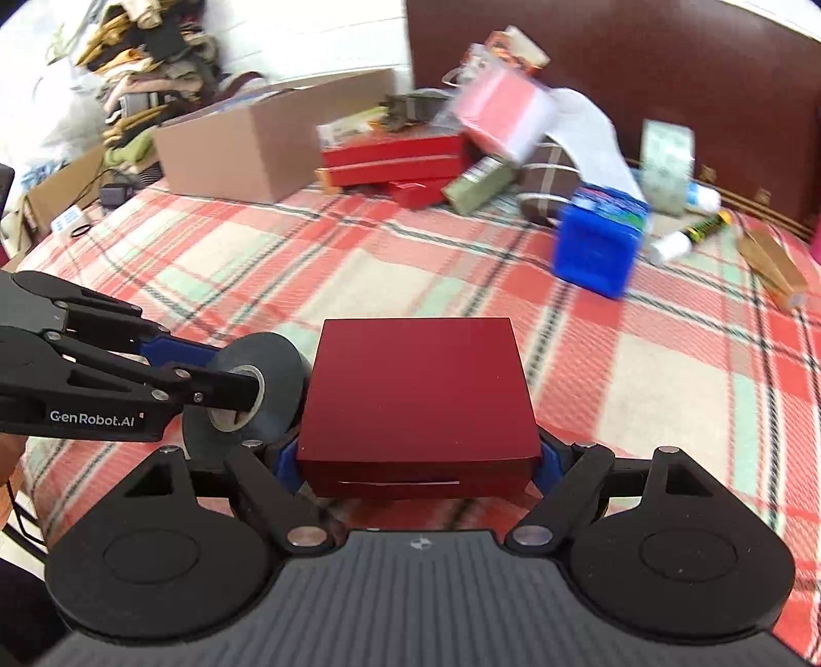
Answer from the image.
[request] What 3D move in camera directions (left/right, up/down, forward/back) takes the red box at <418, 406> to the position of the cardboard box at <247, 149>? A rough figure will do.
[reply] left 187 mm, up 219 mm and forward 231 mm
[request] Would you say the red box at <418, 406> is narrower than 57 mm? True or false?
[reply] false
